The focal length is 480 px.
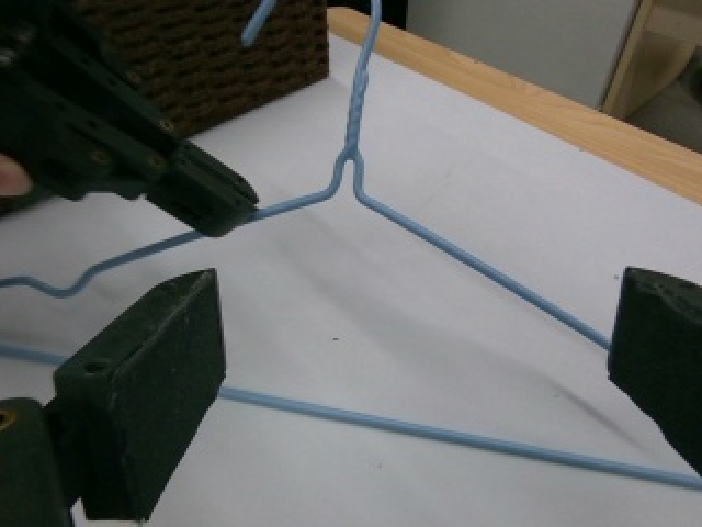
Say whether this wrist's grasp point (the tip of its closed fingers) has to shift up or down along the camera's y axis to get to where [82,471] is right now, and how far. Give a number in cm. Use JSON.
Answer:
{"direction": "down", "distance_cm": 2.2}

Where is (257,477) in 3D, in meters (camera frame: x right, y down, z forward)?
(-0.039, 0.089, 0.200)

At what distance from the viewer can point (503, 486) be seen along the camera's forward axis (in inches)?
7.55

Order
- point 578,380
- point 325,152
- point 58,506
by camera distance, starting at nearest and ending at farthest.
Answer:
1. point 58,506
2. point 578,380
3. point 325,152

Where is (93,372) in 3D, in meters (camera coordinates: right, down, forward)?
(-0.035, 0.015, 0.066)

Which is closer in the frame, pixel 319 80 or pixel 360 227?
pixel 360 227

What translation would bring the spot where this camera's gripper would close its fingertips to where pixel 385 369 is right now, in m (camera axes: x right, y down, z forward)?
(0.002, 0.045, 0.119)

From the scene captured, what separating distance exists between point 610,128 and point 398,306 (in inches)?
11.06

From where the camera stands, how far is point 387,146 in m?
0.359

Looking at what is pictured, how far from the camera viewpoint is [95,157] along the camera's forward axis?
0.524 feet

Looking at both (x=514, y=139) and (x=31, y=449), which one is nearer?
(x=31, y=449)

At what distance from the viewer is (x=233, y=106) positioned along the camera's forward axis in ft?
1.257

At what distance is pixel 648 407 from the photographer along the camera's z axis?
0.085 metres

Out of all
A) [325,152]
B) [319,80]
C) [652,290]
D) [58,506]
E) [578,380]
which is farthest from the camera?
[319,80]

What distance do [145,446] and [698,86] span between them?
2014 millimetres

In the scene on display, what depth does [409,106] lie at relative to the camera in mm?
398

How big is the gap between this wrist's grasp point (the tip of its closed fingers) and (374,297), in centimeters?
15.1

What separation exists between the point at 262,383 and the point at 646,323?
0.180 m

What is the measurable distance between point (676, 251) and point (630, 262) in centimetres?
3.1

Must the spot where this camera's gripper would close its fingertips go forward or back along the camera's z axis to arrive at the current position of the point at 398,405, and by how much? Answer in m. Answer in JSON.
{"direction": "forward", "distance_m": 0.107}

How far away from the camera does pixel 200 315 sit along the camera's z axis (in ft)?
0.285

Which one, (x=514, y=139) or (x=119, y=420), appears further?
(x=514, y=139)

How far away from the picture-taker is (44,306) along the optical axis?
0.882 ft

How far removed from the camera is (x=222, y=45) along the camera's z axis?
1.152ft

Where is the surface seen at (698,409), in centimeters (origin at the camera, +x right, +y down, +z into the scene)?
(5.6, 2.4, 7.4)

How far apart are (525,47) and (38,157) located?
4.994ft
